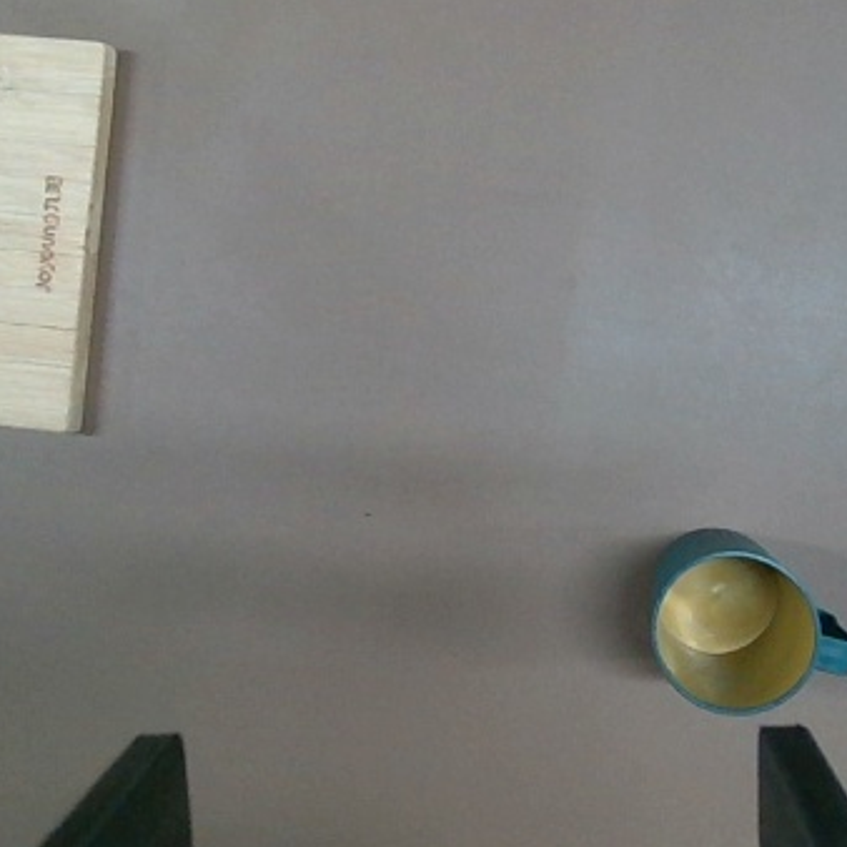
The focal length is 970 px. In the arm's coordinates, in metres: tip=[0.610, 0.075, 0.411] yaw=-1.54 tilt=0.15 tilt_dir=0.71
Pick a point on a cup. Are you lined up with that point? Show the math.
Cup: at (740, 630)
Spot straight below the gripper: (586, 491)
Error right in the picture: about 0.090 m
Error up in the picture: about -0.081 m
Picture right, in the arm's axes = (cos(yaw), sin(yaw)) = (cos(-1.54), sin(-1.54)) = (0.031, -1.000)
Picture up, in the arm's axes = (-sin(yaw), cos(yaw)) = (1.000, 0.031)
Move = error right * picture right + error up * picture up = 0.090 * (0.031, -1.000) + (-0.081) * (1.000, 0.031) = (-0.078, -0.093) m
New position = tip + move = (0.610, 0.075) + (-0.078, -0.093) = (0.532, -0.018) m
Length of the move = sqrt((-0.078)^2 + (-0.093)^2) = 0.121 m
Lined up (within 0.02 m)? 0.121 >= 0.02, so no
